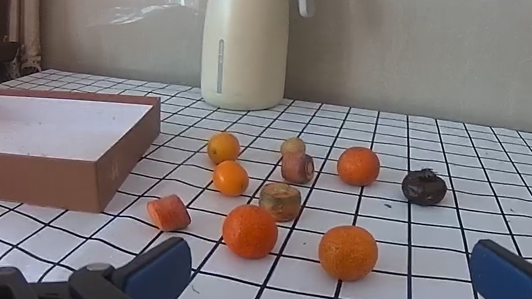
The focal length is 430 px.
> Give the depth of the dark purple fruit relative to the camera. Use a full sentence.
Measured from the camera, the dark purple fruit is 401 mm away.
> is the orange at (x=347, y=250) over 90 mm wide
no
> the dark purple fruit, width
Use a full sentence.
The true width of the dark purple fruit is 43 mm.
